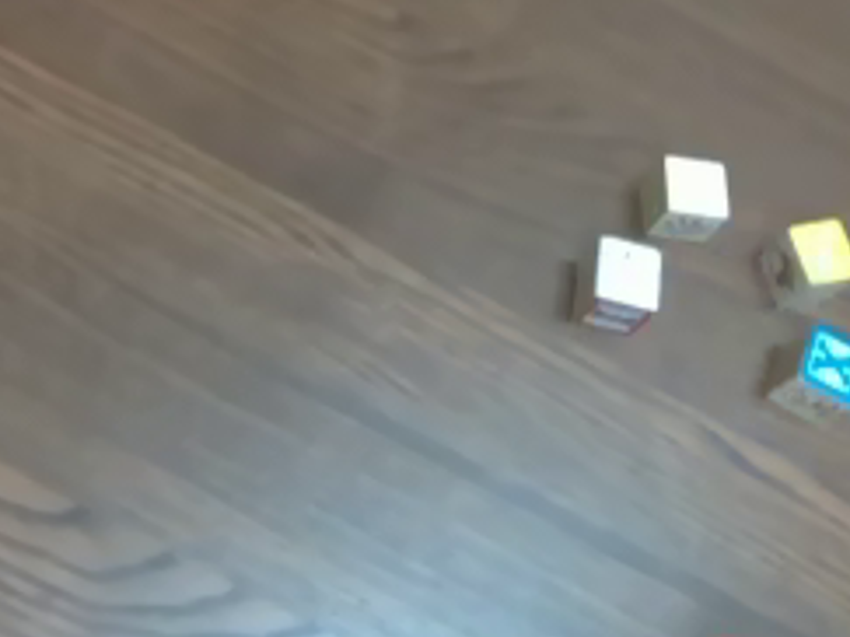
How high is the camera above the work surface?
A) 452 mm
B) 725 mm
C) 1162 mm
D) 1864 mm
A
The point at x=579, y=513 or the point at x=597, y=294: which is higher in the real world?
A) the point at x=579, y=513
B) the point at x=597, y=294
B
